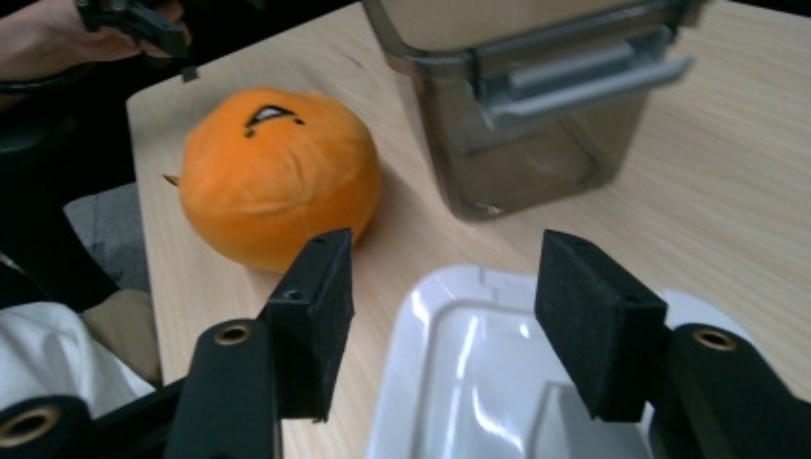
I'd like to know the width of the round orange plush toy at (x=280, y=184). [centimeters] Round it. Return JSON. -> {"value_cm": 12}
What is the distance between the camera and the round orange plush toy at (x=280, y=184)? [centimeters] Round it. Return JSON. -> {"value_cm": 21}
